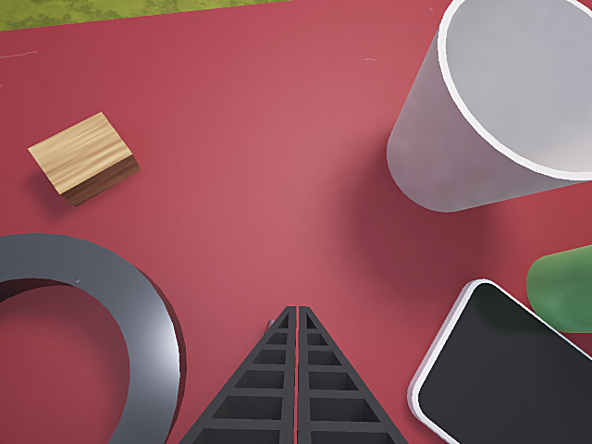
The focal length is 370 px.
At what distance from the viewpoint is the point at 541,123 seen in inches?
7.17

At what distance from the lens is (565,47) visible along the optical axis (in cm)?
16.4

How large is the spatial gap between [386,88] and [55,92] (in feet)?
0.589

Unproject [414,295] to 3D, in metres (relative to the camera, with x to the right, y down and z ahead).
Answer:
(0.060, 0.037, 0.186)

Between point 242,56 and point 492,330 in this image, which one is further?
point 242,56

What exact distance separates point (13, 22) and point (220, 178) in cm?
135.2

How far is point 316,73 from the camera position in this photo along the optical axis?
215 millimetres

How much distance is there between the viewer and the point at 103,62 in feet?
0.634

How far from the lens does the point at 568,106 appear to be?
0.170 meters

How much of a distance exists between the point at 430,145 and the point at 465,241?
7.3cm

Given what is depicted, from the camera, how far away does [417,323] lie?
0.599 feet

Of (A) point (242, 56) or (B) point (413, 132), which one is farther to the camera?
(A) point (242, 56)

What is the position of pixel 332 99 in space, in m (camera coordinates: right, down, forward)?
(0.021, -0.071, 0.211)

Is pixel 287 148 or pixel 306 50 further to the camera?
pixel 306 50

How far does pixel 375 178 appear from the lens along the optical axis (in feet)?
0.662

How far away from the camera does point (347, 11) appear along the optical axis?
0.232 meters

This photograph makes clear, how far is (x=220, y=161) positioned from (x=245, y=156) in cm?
1.3

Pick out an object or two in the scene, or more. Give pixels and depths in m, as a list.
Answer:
- cup (509, 93): 0.191 m
- phone (502, 376): 0.174 m
- block (85, 159): 0.160 m
